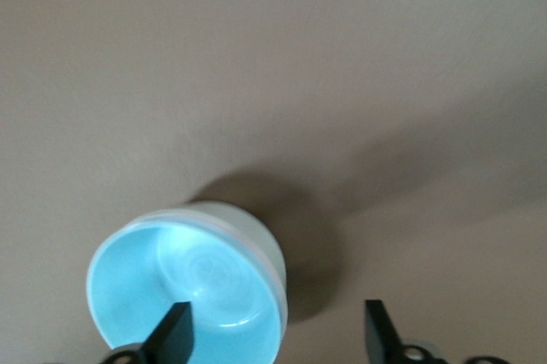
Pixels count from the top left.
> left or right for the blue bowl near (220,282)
left
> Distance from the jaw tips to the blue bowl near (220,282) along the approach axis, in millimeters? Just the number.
91
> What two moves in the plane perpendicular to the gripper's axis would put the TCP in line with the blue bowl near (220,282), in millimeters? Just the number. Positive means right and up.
(-47, -23)
